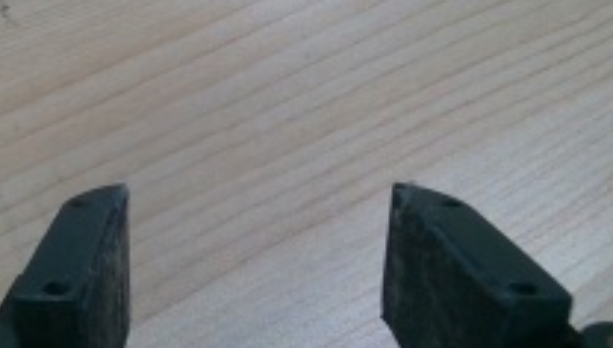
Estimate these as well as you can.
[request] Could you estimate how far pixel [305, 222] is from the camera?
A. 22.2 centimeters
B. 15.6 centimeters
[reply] B
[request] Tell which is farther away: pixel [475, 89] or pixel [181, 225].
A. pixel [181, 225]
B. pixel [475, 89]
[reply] B
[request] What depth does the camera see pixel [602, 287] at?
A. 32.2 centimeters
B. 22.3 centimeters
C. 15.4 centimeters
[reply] C
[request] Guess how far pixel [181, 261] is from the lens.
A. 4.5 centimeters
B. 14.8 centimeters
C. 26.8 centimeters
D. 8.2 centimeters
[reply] B
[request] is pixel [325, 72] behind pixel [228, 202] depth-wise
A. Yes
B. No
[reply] A
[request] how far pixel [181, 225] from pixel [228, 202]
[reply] 1.3 centimeters.
